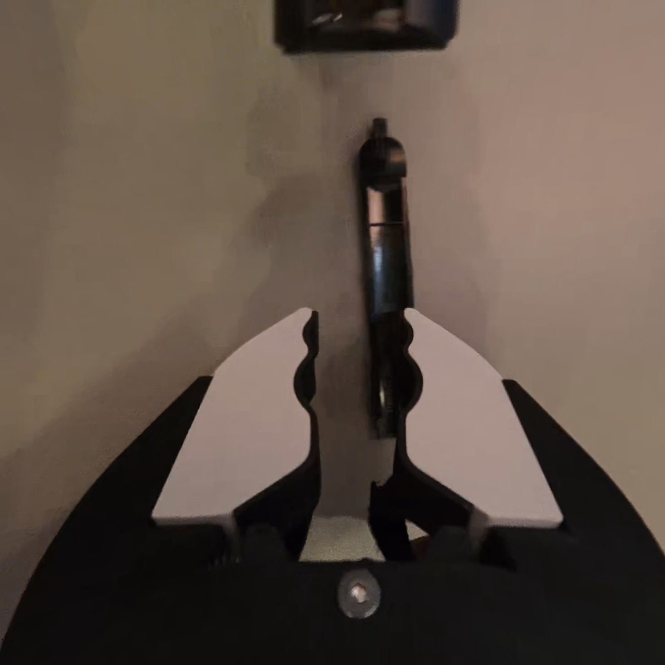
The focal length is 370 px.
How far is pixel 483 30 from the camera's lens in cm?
15.3

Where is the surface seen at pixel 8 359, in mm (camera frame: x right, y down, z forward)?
(-139, 12, 170)

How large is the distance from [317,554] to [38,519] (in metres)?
0.124

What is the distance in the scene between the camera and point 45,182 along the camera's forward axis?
0.167m

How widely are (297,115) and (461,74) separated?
7.2 centimetres

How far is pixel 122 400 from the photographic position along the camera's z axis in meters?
0.168

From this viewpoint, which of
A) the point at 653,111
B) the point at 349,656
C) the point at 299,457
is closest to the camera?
the point at 349,656

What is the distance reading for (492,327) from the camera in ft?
0.515

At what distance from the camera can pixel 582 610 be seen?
0.157ft

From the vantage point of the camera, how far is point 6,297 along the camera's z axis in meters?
0.169

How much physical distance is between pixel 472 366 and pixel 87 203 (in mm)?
170

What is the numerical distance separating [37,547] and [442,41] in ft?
0.791

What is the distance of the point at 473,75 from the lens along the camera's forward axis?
15.4 cm

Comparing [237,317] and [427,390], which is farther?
[237,317]

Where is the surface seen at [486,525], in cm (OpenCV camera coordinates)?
(2.7, 3.3, 6.0)

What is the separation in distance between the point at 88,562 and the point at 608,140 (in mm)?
218

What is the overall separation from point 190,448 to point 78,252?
0.439 ft

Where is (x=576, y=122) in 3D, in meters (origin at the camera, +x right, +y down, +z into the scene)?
(0.107, -0.091, 0.152)

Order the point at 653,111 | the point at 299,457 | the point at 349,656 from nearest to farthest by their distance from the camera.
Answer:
the point at 349,656 < the point at 299,457 < the point at 653,111

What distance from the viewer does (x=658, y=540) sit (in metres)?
0.155

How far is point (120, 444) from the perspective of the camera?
169mm

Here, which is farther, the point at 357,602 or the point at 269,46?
the point at 269,46

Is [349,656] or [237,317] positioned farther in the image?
[237,317]
